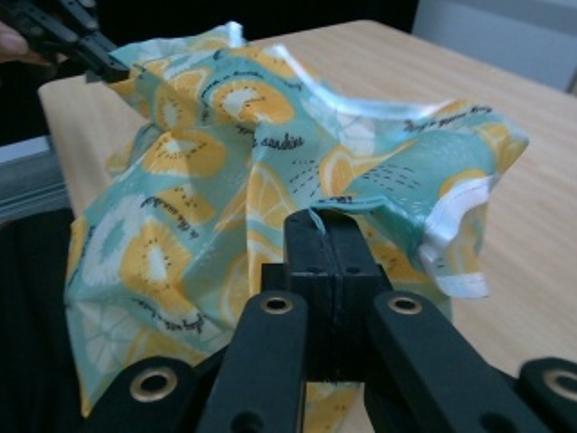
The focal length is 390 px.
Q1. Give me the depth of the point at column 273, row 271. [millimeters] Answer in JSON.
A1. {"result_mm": 94}

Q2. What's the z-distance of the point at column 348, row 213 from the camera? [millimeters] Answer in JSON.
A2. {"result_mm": 114}

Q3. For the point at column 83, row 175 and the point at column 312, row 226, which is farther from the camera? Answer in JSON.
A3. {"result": "point at column 83, row 175"}

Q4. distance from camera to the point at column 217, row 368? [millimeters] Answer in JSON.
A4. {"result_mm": 66}

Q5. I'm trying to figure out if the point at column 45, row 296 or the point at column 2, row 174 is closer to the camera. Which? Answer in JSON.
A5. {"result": "point at column 45, row 296"}

